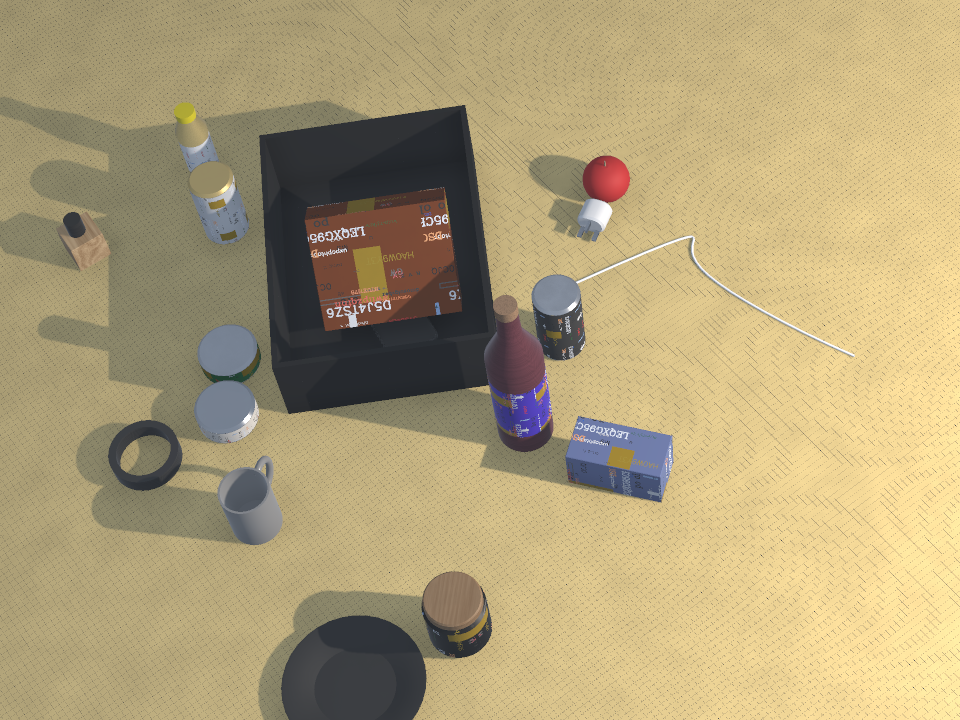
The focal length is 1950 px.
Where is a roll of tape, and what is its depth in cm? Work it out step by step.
Location: (137, 433)
Edge pixels: (113, 471), (177, 439)
Apparent size = √((177 - 113)² + (471 - 439)²) = 72 px
Real size ≈ 9.7 cm
Distance = focal length × real size / apparent size = 1950 × 9.7 / 72 = 262.7 cm
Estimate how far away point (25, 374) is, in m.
2.78
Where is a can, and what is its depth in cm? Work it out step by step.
Location: (218, 202)
Edge pixels: (197, 210), (239, 195)
Apparent size = √((239 - 197)² + (210 - 195)²) = 45 px
Real size ≈ 6.4 cm
Distance = focal length × real size / apparent size = 1950 × 6.4 / 45 = 277.3 cm
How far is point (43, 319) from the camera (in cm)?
282.9
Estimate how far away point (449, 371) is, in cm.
265.1
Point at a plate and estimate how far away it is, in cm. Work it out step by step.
Location: (354, 672)
Edge pixels: (285, 667), (424, 667)
Apparent size = 424 - 285 = 139 px
Real size ≈ 17.8 cm
Distance = focal length × real size / apparent size = 1950 × 17.8 / 139 = 249.7 cm
